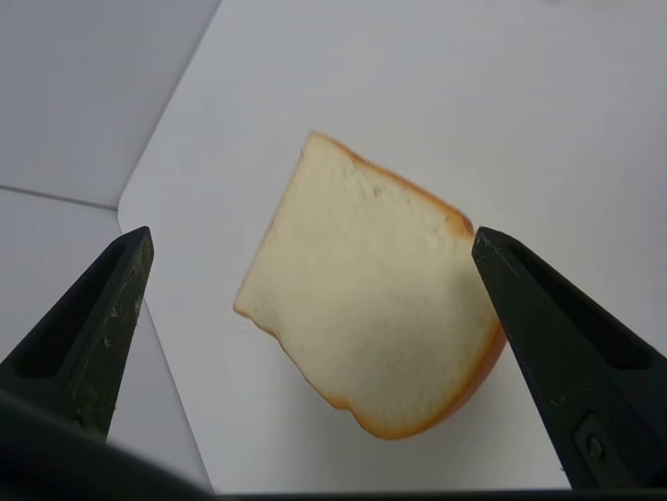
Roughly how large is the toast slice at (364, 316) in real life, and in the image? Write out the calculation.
Physical size ≈ 10.2 cm
Opposite edges: (321, 395), (432, 195)
Size in pixels = √((432 - 321)² + (395 - 195)²) = 229 px
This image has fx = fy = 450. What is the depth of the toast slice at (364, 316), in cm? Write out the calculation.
Depth = focal length × physical size / size in pixels = 450 × 10.2 / 229 = 20.0 cm
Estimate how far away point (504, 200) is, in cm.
23.5
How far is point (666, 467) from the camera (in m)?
0.060
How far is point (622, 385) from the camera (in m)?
0.069
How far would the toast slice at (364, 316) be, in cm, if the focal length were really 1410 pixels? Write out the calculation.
Depth = focal length × physical size / size in pixels = 1410 × 10.2 / 229 = 62.8 cm
